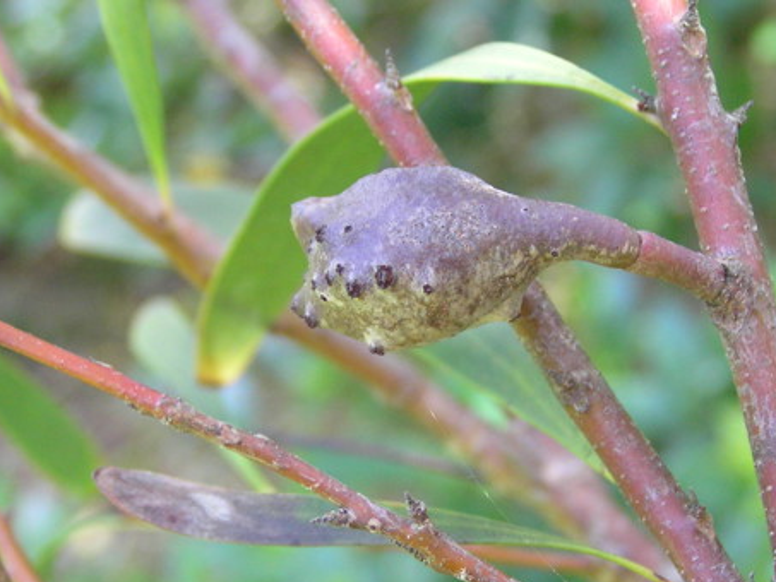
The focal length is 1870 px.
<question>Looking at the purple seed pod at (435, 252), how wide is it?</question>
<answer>About 1.7 centimetres.</answer>
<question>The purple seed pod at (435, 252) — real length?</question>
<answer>Estimated 3.2 centimetres.</answer>
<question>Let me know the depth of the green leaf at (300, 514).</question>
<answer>The green leaf at (300, 514) sits about 21.5 centimetres away.</answer>
